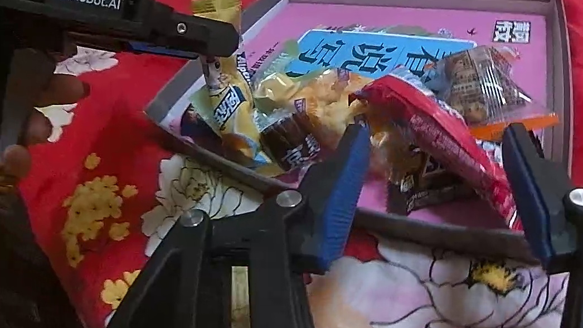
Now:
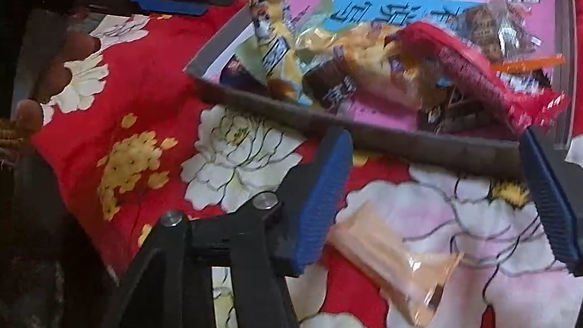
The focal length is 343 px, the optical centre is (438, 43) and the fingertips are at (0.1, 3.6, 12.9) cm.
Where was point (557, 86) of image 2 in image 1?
[549, 148]
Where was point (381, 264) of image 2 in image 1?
out of view
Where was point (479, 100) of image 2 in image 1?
[457, 174]
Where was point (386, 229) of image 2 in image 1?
[352, 311]
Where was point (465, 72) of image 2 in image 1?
[440, 143]
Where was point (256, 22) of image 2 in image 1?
[206, 69]
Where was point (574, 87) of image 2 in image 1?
[570, 145]
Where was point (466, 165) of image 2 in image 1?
[443, 243]
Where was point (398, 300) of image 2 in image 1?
out of view
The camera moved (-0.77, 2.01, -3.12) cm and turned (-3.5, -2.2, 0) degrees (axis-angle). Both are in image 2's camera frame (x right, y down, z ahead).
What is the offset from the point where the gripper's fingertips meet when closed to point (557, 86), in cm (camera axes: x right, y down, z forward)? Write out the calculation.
Same point in image 1: (549, 148)
Lens distortion: too large to triangulate
Depth by eye ≈ 20.8 cm
Right of the camera ≈ 7.6 cm
Down from the camera ≈ 2.7 cm
Offset = (right, down, depth) - fingertips = (7.6, 2.7, 20.8) - (0.1, 3.6, 12.9) = (7.5, -0.9, 7.9) cm
Between the fingers? no
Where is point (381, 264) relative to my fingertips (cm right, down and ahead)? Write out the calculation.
Same point in image 1: out of view, so can't triangulate
Depth by eye ≈ 12.7 cm
Right of the camera ≈ -2.5 cm
Down from the camera ≈ 9.7 cm
Offset = (right, down, depth) - fingertips = (-2.5, 9.7, 12.7) - (0.1, 3.6, 12.9) = (-2.6, 6.1, -0.2) cm
Between the fingers? no
